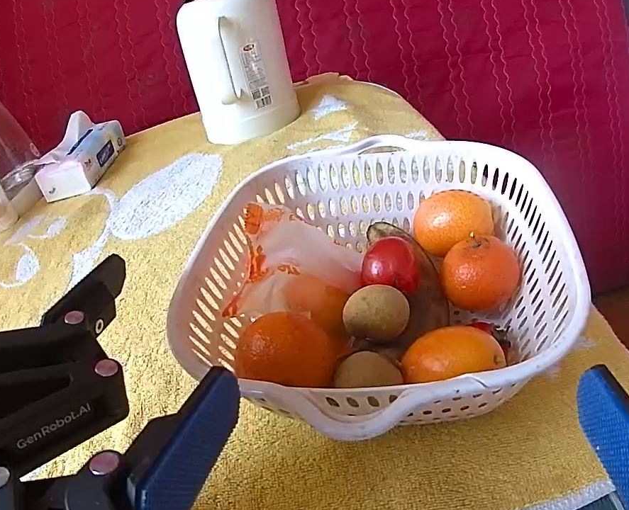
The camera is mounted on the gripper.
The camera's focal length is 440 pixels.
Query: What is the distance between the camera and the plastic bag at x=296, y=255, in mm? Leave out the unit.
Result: 204
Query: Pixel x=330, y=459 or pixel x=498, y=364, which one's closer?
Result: pixel x=498, y=364
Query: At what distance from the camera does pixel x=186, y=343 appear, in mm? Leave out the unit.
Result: 168
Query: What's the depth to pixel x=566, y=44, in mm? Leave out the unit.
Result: 806
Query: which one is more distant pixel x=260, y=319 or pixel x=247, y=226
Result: pixel x=247, y=226
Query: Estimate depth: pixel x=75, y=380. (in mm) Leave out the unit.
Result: 110
